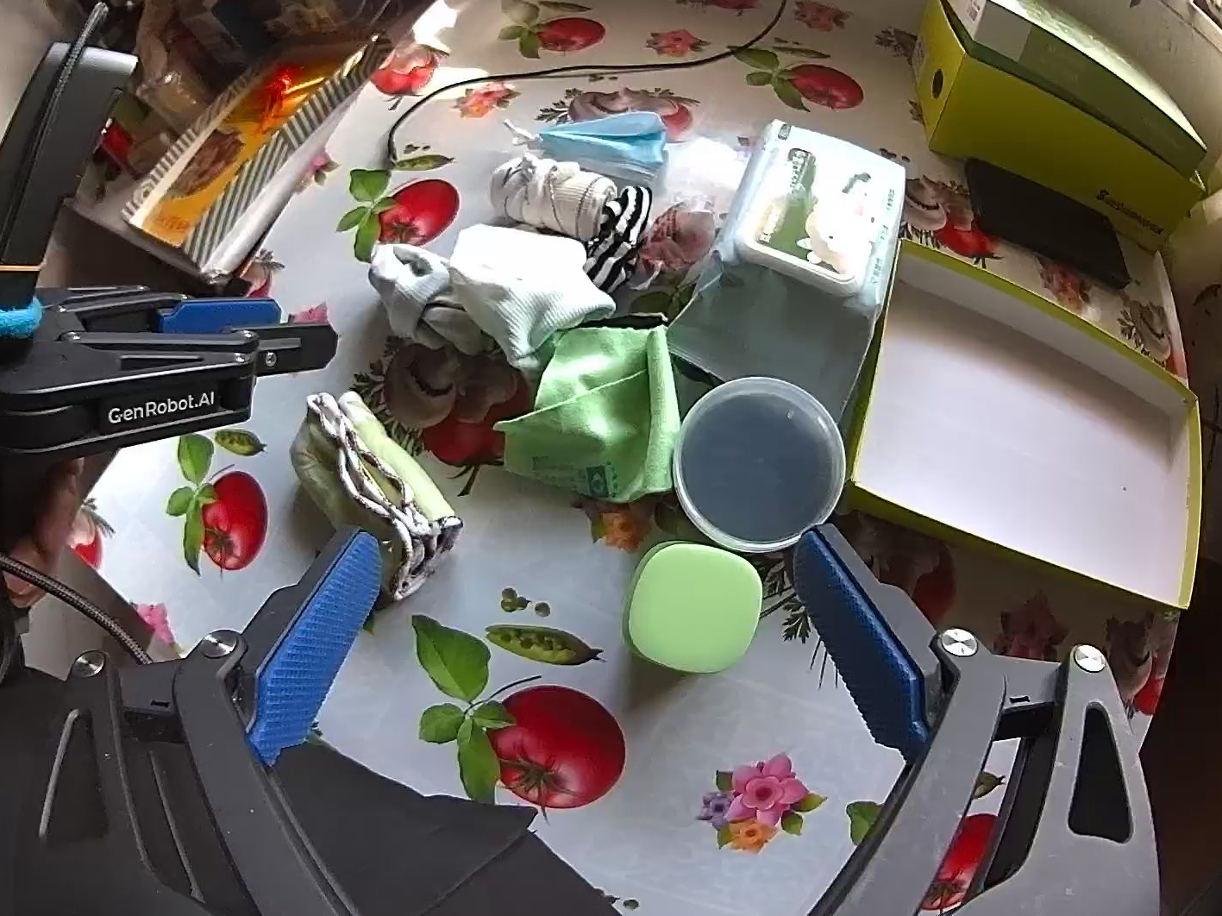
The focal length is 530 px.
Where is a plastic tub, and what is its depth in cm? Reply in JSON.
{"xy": [759, 466], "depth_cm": 20.0}
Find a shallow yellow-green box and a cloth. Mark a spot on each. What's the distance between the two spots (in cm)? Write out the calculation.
Shallow yellow-green box: pixel (984, 111), depth ≈ 27.1 cm
Cloth: pixel (601, 427), depth ≈ 25.0 cm
Offset in the image plane ≈ 36.4 cm
Depth offset = 27.1 − 25.0 = 2.1 cm
Total distance = √(offset in the image plane² + depth offset²) = √(36.4² + 2.1²) = 36.5 cm
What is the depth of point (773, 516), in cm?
19.1
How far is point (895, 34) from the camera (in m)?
0.390
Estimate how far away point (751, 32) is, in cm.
41.4
